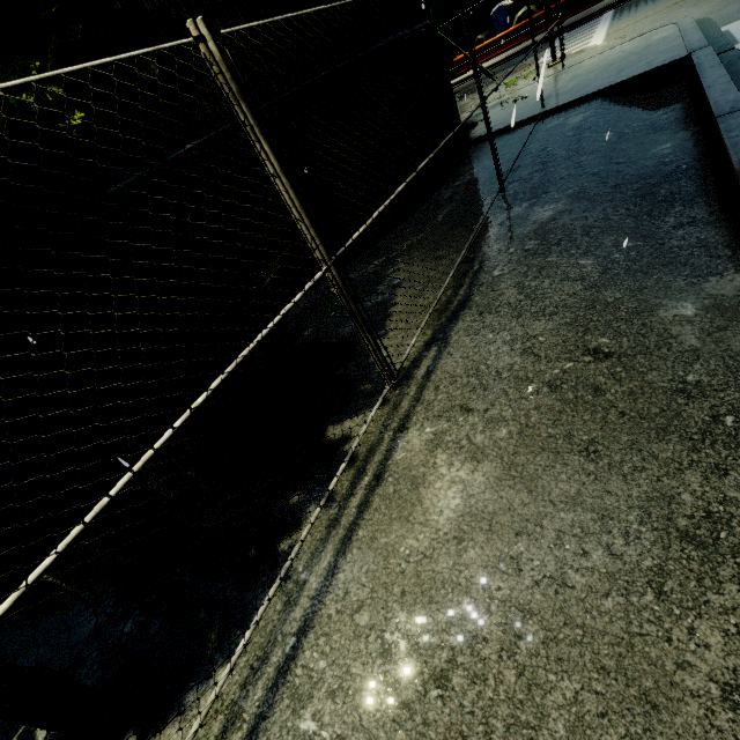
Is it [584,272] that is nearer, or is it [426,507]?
[426,507]

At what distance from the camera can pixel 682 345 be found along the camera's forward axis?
3.06 metres

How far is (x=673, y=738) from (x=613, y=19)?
2720cm

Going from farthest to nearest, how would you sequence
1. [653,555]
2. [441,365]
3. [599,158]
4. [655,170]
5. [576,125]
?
[576,125], [599,158], [655,170], [441,365], [653,555]

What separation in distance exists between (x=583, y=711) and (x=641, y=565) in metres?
0.79

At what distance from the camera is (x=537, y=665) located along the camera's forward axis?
6.40ft

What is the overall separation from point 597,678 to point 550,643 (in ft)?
0.75

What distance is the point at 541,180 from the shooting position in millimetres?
6473

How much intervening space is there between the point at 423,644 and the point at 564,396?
2.09 m

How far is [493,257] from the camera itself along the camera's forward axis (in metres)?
5.18

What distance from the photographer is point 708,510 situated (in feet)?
7.08

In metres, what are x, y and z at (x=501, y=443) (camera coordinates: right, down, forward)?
(1.02, 0.57, 2.88)

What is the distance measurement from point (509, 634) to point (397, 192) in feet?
12.9

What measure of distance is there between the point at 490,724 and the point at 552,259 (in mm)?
4386

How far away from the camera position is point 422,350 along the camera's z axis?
4.24m

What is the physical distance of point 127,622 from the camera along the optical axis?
3158 mm

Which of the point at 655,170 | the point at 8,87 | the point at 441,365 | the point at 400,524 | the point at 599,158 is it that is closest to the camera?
the point at 8,87

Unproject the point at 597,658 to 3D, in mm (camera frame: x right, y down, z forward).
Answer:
(1170, 1486, 1905)

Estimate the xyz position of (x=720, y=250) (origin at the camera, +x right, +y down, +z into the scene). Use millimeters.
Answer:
(3584, -1222, 3779)

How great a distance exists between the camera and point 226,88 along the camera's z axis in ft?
7.80

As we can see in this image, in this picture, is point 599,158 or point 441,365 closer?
point 441,365

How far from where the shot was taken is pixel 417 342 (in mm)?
4406
